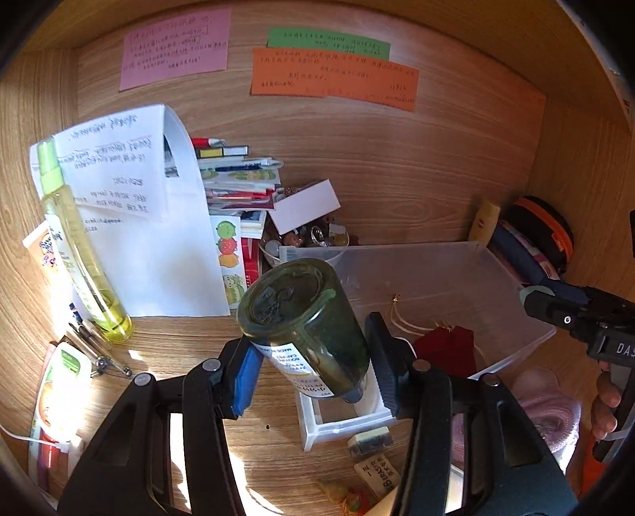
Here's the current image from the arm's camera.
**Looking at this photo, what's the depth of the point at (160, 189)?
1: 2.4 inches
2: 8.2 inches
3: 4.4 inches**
3: 4.4 inches

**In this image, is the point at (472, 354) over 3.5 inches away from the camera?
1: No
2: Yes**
2: Yes

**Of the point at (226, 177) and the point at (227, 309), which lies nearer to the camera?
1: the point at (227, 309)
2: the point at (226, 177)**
2: the point at (226, 177)

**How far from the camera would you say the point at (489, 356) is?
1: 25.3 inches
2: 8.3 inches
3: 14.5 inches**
2: 8.3 inches

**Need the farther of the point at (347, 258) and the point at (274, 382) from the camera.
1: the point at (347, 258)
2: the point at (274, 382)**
1: the point at (347, 258)

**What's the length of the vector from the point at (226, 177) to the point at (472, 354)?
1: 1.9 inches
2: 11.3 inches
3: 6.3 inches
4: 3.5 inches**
2: 11.3 inches

